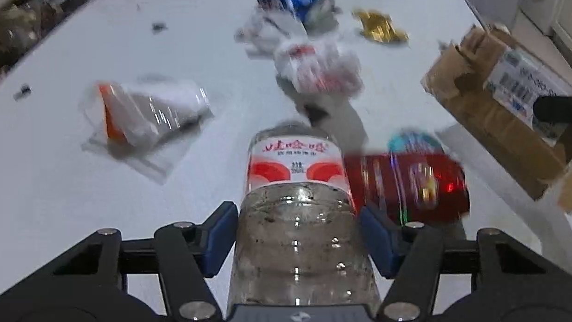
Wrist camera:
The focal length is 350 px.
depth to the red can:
0.221 meters
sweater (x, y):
not in view
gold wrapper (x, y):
column 379, row 27
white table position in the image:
column 45, row 162
